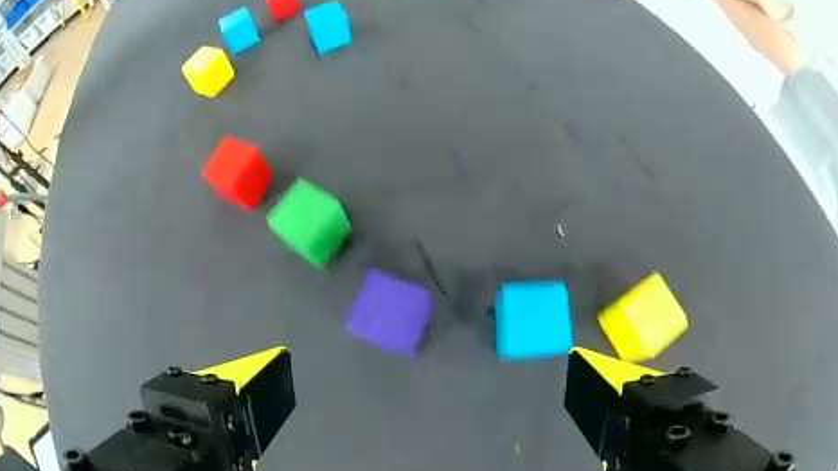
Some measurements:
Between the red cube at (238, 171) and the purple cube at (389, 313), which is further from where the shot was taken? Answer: the red cube
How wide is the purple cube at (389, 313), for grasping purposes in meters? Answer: 0.032 m
